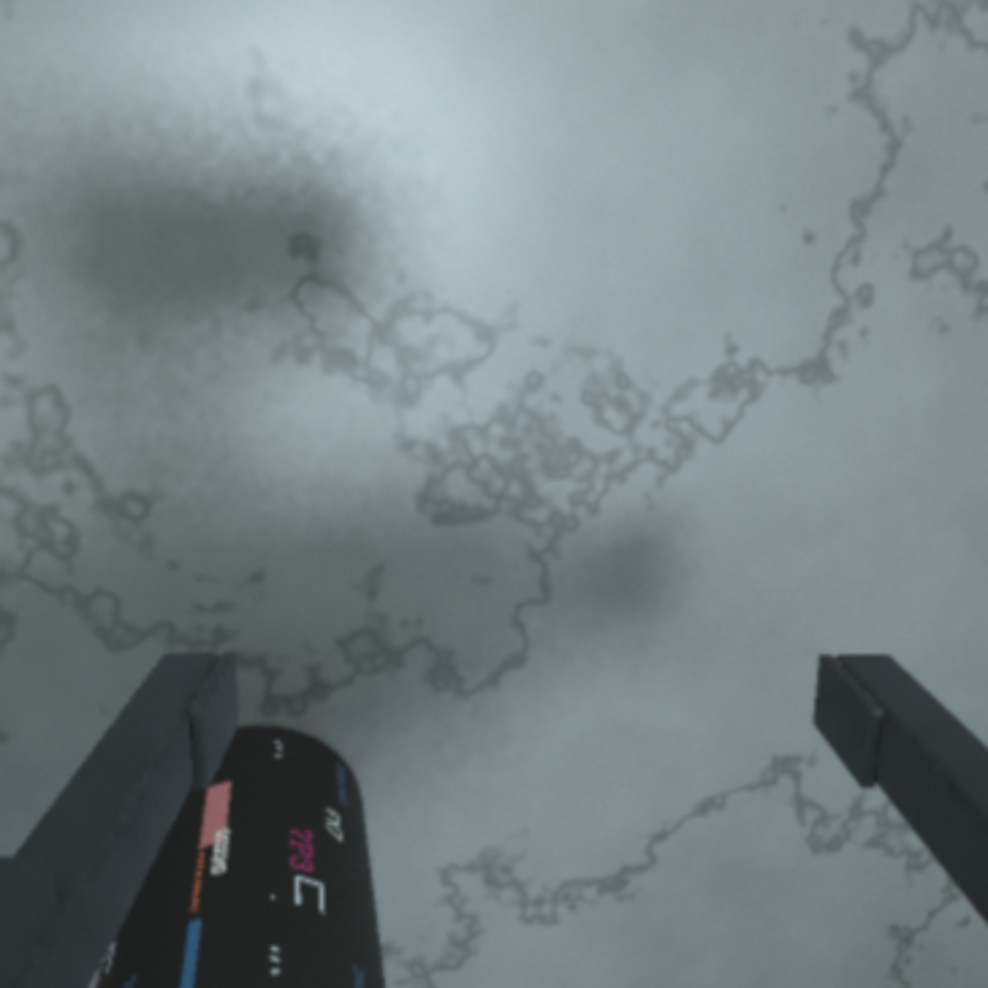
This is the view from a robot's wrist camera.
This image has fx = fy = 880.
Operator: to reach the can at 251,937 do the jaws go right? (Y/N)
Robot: N
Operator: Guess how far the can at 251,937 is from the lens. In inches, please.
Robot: approx. 5.8in
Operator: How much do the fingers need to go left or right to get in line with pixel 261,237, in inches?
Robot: left: 2.0in
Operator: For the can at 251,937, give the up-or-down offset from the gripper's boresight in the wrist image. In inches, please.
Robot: down: 1.9in
